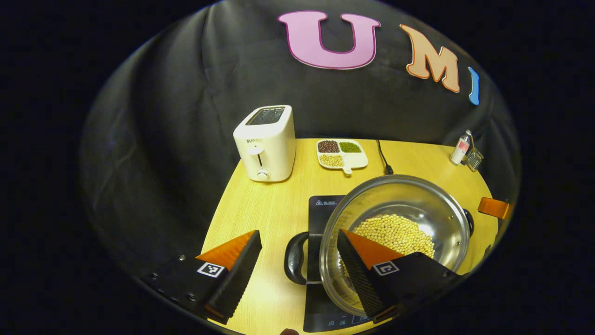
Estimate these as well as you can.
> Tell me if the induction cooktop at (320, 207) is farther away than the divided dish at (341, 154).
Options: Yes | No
No
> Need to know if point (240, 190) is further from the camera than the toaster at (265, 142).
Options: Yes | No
Yes
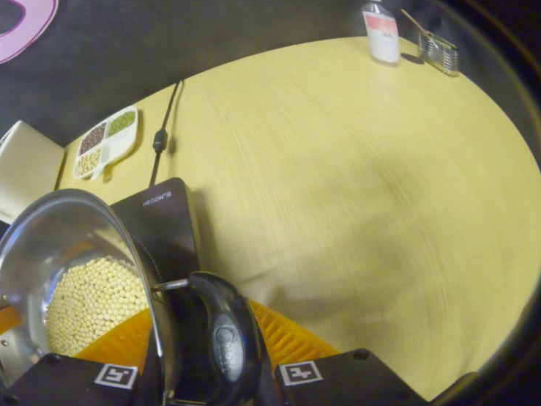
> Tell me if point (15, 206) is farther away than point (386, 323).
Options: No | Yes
Yes
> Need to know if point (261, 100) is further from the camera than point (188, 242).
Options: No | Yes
Yes
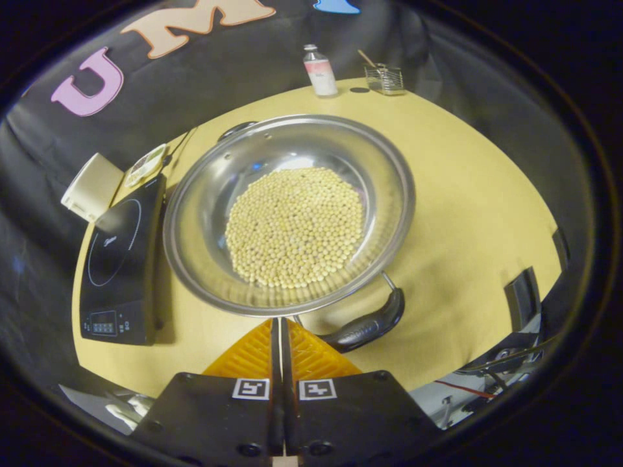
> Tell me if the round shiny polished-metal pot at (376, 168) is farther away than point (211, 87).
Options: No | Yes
No
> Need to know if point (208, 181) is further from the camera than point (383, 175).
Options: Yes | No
Yes
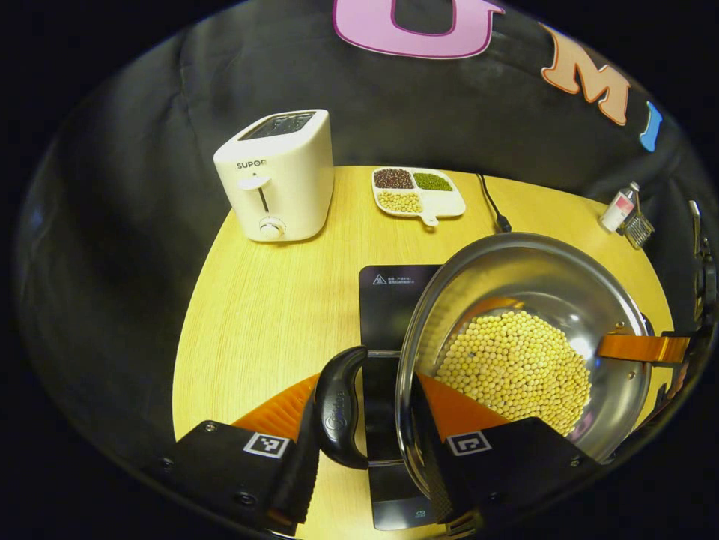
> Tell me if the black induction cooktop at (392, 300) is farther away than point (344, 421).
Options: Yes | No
Yes
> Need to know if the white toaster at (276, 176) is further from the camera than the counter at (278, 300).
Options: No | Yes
No
